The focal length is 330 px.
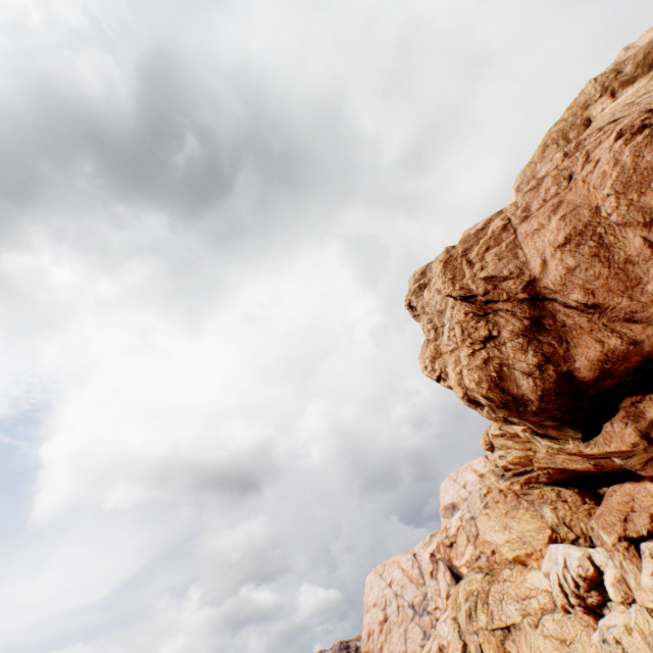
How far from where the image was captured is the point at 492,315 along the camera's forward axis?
64.3 ft

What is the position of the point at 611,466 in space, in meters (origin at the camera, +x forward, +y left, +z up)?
(43.06, -37.61, -18.50)

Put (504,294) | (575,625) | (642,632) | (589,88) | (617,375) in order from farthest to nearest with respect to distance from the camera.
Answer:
(575,625)
(642,632)
(589,88)
(504,294)
(617,375)

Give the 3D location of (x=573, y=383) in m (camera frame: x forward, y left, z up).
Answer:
(16.97, -12.86, -2.94)

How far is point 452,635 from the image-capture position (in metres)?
61.4

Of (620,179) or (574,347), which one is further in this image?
(574,347)

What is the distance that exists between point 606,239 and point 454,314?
872 cm

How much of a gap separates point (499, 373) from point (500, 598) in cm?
6272

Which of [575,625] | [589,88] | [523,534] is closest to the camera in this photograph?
[589,88]

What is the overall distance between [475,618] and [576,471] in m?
33.7

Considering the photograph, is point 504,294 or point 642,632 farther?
point 642,632

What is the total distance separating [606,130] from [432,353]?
1632cm

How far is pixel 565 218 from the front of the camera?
15.9 m

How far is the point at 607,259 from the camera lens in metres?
14.6

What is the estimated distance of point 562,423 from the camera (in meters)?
19.8

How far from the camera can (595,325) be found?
51.3ft

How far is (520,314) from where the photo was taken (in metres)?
18.2

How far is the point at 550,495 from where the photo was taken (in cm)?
5150

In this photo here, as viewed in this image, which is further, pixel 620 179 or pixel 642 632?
pixel 642 632

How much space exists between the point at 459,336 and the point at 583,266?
7.64m

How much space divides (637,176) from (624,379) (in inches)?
363

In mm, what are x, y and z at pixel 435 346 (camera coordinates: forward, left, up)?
(25516, -8492, -1555)

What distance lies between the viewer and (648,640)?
30047 millimetres
